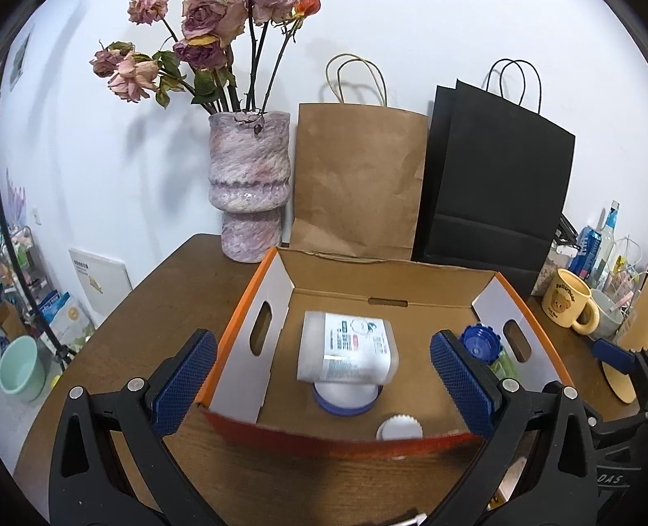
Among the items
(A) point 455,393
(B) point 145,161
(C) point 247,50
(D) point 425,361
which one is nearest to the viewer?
(A) point 455,393

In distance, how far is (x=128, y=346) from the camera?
22.2 cm

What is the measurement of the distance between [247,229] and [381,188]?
21.2 cm

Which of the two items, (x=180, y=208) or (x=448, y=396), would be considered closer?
(x=448, y=396)

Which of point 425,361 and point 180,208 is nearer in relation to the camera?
point 425,361

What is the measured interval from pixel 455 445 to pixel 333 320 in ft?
0.519

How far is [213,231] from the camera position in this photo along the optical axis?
1.650ft

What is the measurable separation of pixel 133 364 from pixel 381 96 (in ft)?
1.691

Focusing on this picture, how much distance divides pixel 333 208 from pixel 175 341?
294mm

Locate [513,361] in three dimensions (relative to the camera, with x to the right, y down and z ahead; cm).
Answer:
(22.7, 12.0, 22.2)

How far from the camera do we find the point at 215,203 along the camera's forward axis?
343 mm

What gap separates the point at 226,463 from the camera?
0.145 metres

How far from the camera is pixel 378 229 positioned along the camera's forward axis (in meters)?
0.382

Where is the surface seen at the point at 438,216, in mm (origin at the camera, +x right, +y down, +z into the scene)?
(161, -65, 328)

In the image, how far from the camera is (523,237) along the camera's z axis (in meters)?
0.318

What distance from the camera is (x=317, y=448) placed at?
13.7cm

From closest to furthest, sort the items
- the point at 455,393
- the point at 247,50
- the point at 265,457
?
the point at 455,393, the point at 265,457, the point at 247,50

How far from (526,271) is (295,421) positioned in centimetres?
42.8

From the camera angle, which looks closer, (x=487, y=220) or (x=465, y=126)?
(x=465, y=126)

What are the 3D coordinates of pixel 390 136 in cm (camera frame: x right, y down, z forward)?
(9.8, -18.4, 32.8)

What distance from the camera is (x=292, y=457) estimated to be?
16.0 centimetres

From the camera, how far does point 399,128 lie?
321 mm

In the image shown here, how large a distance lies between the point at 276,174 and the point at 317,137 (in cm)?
8.9
